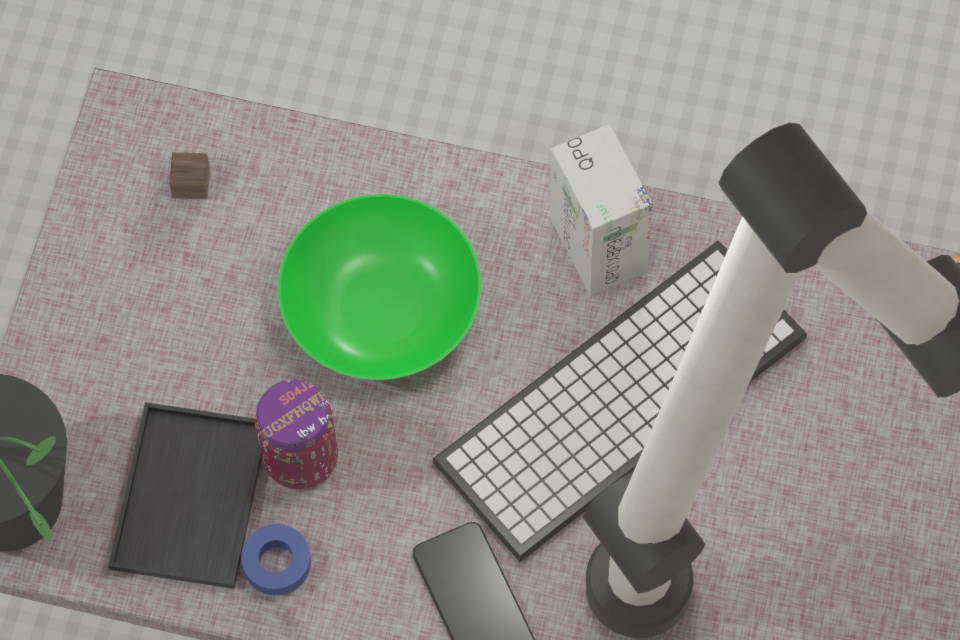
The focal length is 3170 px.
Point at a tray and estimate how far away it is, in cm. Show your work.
Pixel: (188, 496)
Opposite edges: (171, 578), (205, 411)
Apparent span = sqrt((205 - 171)**2 + (578 - 411)**2) = 170 px
Real span ~ 17.0 cm
Distance = focal length * real span / apparent span = 3170 * 17.0 / 170 = 317.0 cm
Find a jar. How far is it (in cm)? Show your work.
Pixel: (296, 434)
Opposite edges: (259, 441), (333, 427)
Apparent span = sqrt((333 - 259)**2 + (441 - 427)**2) = 75 px
Real span ~ 6.9 cm
Distance = focal length * real span / apparent span = 3170 * 6.9 / 75 = 291.6 cm
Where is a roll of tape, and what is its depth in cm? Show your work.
Pixel: (272, 540)
Opposite edges: (269, 525), (283, 594)
Apparent span = sqrt((283 - 269)**2 + (594 - 525)**2) = 70 px
Real span ~ 6.7 cm
Distance = focal length * real span / apparent span = 3170 * 6.7 / 70 = 303.4 cm
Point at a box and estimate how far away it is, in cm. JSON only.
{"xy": [600, 209], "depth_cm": 294.0}
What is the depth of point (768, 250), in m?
2.346
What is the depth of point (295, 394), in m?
2.914
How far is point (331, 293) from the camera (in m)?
3.071
